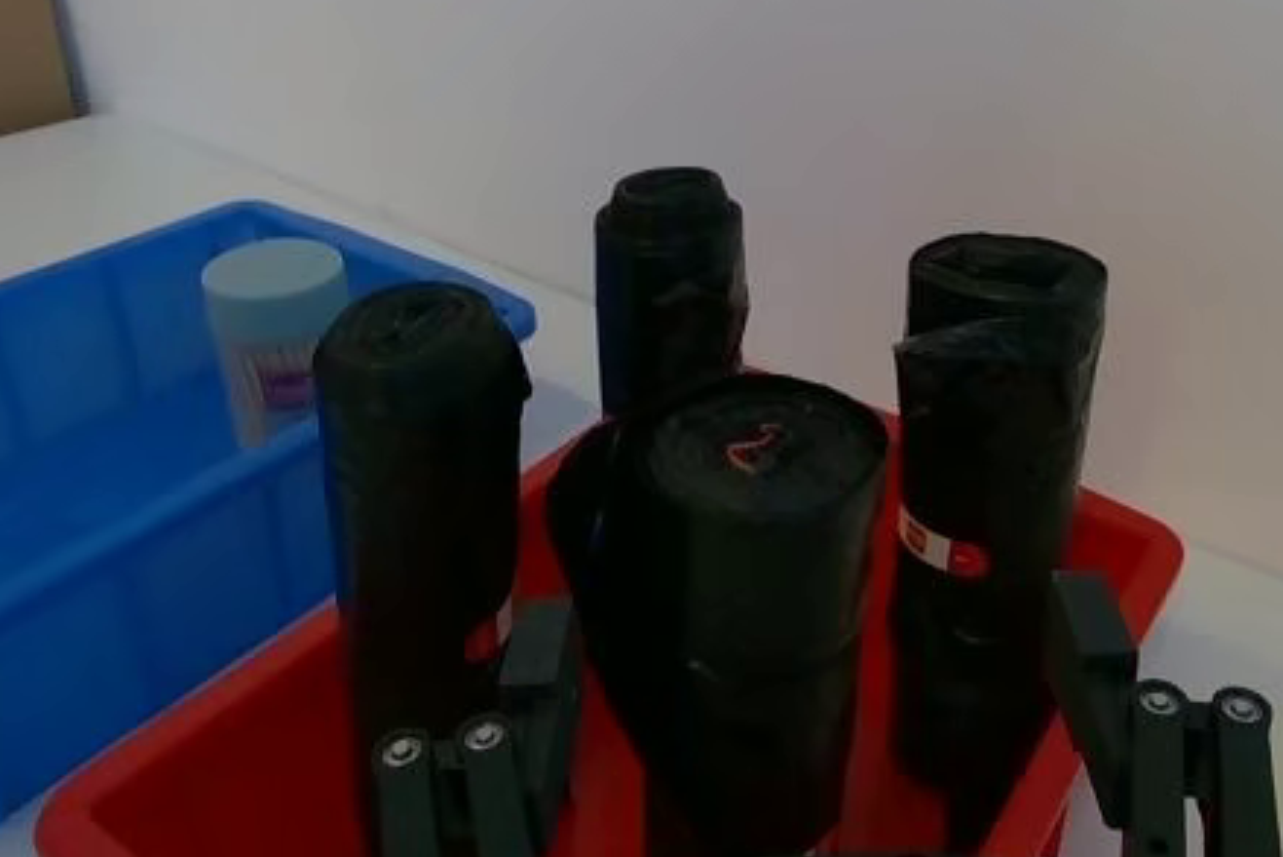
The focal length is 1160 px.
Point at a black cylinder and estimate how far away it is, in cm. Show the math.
Pixel: (670, 258)
Edge pixels: (596, 292), (745, 286)
Apparent span = √((745 − 596)² + (292 − 286)²) = 149 px
Actual span ≈ 4.1 cm
Distance = focal length × actual span ÷ apparent span = 1160 × 4.1 ÷ 149 = 31.9 cm
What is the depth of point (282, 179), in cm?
70.0
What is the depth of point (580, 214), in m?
0.57
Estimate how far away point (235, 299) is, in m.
0.41
